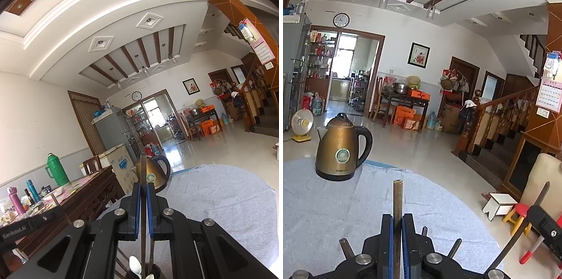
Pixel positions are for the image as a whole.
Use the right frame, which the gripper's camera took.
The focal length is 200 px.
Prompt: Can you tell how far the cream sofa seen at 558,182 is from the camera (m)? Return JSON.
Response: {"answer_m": 1.496}

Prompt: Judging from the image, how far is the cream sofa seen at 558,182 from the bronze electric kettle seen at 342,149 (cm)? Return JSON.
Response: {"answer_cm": 176.9}

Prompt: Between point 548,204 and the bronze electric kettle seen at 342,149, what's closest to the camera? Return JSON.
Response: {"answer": "bronze electric kettle seen at 342,149"}

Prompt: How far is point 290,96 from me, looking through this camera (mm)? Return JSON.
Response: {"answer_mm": 2350}

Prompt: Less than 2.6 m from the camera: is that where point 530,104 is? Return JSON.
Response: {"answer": false}

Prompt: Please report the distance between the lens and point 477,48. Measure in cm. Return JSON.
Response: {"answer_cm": 502.9}

